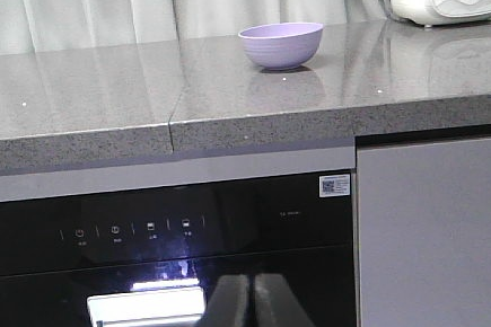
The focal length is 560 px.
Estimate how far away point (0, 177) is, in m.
0.709
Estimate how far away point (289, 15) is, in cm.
126.5
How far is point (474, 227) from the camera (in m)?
0.746
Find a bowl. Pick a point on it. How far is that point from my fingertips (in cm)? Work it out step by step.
Where the fingertips would meet: pixel (252, 317), depth ≈ 12.0 cm
Bowl: pixel (279, 46), depth ≈ 82.9 cm
Ahead = object depth - fingertip depth = 82.9 - 12.0 = 70.9 cm
Right of the fingertips ≈ 4.0 cm
Down from the fingertips ≈ -22.2 cm
Straight-line distance = √(ahead² + right² + down²) = √(70.9² + 4.0² + (-22.2)²) = 74.4 cm
